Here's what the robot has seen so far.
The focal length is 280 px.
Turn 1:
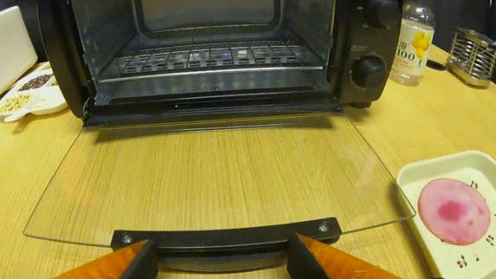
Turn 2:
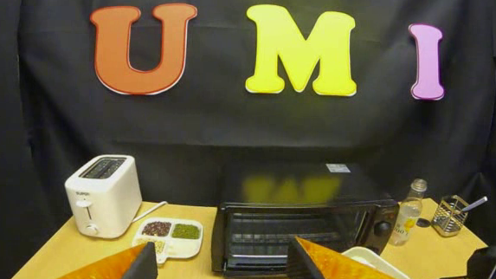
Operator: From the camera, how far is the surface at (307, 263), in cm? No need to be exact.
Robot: 12 cm
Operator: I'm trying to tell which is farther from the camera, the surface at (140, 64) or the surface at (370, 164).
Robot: The surface at (370, 164)
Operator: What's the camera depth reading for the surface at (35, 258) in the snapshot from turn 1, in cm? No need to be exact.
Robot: 14 cm
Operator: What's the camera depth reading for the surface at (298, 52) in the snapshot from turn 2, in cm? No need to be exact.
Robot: 71 cm
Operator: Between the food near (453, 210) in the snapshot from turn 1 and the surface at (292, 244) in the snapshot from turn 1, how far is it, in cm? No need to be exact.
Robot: 14 cm
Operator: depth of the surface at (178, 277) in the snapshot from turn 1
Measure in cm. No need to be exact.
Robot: 14 cm
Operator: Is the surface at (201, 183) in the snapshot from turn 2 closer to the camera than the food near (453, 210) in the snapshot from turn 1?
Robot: No
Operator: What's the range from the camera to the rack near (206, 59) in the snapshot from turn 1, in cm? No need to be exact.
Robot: 29 cm
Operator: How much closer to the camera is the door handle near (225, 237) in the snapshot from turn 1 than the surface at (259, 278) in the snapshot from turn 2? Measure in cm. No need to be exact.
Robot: 30 cm
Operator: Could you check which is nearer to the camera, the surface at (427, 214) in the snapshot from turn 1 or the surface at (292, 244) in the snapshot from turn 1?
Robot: The surface at (292, 244) in the snapshot from turn 1
